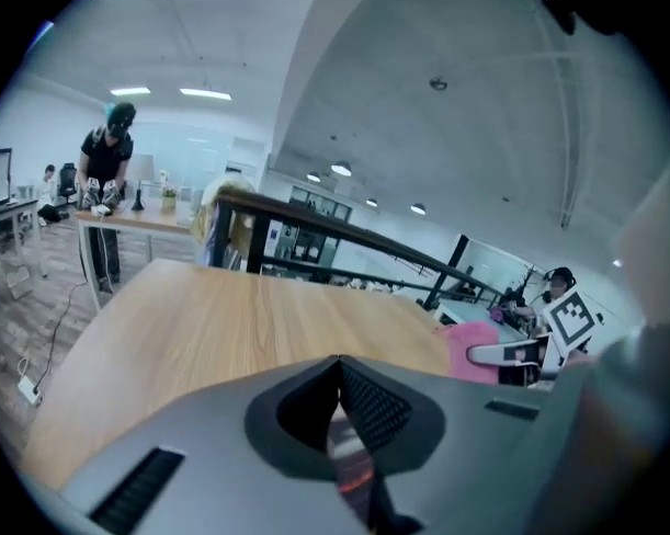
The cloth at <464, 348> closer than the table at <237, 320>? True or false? true
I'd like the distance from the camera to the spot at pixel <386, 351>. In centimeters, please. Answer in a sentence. Seen from the camera, the spot at pixel <386, 351> lies at a depth of 40.9 centimeters.
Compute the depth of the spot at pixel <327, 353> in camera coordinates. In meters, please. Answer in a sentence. Measured from the camera, the spot at pixel <327, 353> is 0.341 meters away.
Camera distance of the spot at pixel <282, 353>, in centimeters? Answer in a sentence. The depth of the spot at pixel <282, 353> is 29.8 centimeters.
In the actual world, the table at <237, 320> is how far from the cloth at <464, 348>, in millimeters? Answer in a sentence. The vector from the table at <237, 320> to the cloth at <464, 348> has a length of 437 millimeters.
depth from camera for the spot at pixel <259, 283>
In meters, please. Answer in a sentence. The range from the camera to the spot at pixel <259, 283> is 0.506 meters.
